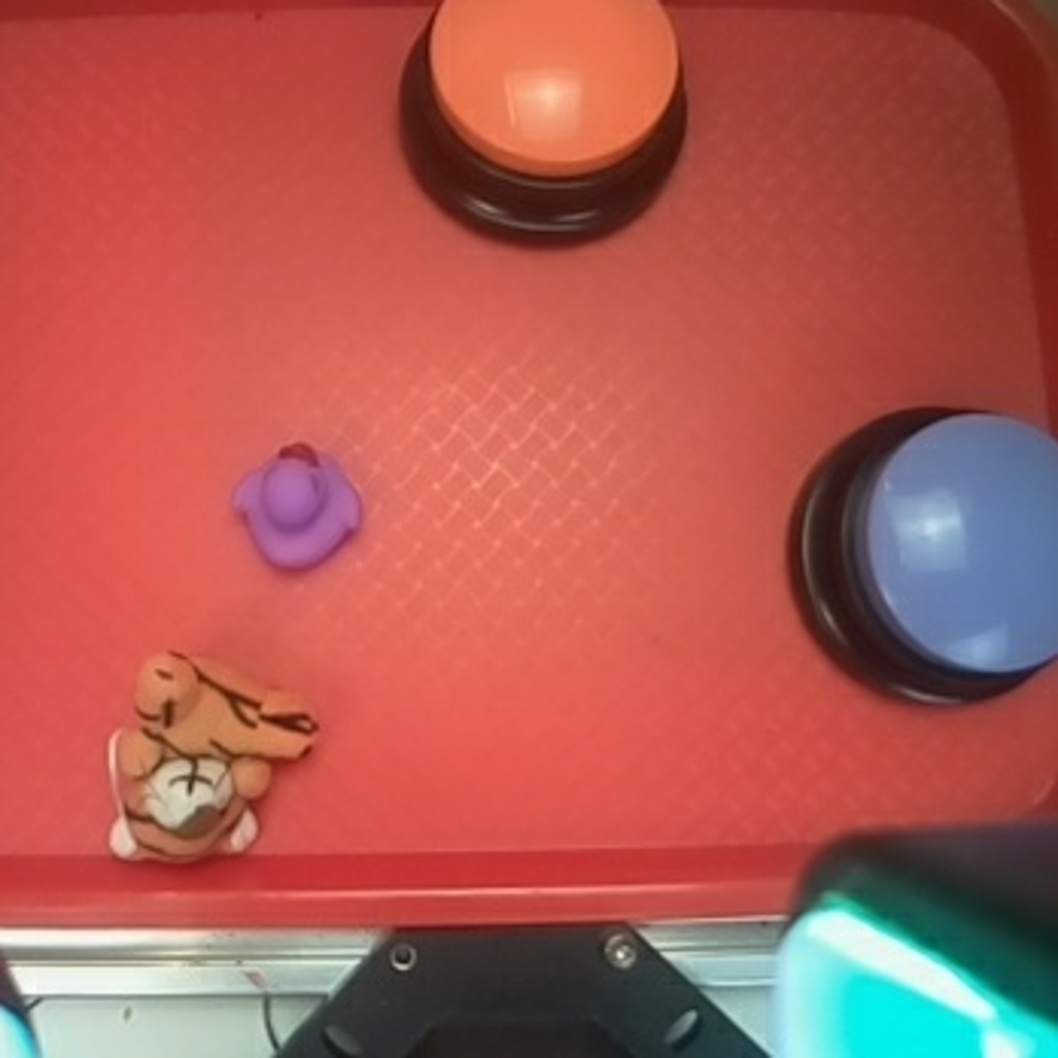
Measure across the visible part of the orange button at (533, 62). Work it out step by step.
Real span: about 6.8 cm
Edge pixels: (433, 62), (676, 62)
Apparent span = 676 - 433 = 243 px
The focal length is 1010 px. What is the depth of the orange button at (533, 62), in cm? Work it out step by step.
Depth = focal length * real span / apparent span = 1010 * 6.8 / 243 = 28.3 cm
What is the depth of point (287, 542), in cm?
28.5
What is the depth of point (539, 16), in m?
0.272
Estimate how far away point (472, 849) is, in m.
0.288
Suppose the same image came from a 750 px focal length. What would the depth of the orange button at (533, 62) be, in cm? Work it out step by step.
Depth = focal length * real span / apparent span = 750 * 6.8 / 243 = 21.0 cm
